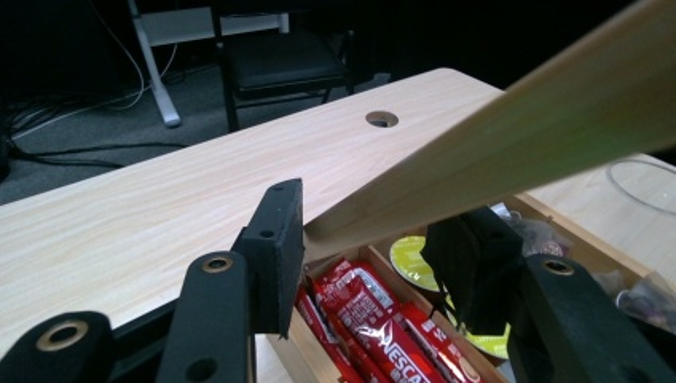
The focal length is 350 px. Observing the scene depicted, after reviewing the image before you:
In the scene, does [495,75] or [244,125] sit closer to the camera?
[495,75]

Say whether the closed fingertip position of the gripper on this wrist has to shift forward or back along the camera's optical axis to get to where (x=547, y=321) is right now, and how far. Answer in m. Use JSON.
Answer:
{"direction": "back", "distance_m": 0.056}

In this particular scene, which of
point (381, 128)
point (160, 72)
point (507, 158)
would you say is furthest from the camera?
point (160, 72)

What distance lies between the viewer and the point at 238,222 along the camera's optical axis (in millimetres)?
357

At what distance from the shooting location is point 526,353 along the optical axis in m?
0.07

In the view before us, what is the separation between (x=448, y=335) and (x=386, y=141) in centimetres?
32.0

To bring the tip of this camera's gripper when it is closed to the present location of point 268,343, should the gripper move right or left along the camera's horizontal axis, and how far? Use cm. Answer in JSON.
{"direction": "left", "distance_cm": 6.3}

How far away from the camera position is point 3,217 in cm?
35.1

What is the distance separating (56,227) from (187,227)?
0.13 meters

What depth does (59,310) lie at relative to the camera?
27.8cm

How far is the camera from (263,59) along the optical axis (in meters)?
1.21

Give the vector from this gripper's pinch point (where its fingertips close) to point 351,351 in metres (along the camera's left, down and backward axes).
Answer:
(0.002, 0.083, -0.081)

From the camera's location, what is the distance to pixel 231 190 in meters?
0.39

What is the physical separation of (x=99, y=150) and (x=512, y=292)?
1.78 meters

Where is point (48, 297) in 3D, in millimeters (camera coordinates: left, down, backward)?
(242, 88, -287)

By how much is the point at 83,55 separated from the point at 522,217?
70.44 inches

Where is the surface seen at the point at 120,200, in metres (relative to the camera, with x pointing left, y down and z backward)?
(0.237, 0.009, -0.374)

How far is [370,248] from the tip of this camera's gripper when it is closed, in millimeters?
134

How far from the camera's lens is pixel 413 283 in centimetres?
21.8

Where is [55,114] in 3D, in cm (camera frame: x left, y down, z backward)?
(138.6, -38.0, -168.0)

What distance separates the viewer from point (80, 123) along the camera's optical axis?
163.6 cm

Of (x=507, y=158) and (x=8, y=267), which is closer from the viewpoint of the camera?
(x=507, y=158)

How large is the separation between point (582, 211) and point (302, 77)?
0.94 m

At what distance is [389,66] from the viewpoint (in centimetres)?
187.7

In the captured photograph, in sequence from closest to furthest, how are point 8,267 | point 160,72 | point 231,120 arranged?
1. point 8,267
2. point 231,120
3. point 160,72

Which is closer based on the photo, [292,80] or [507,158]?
[507,158]

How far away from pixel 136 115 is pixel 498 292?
198.3 cm
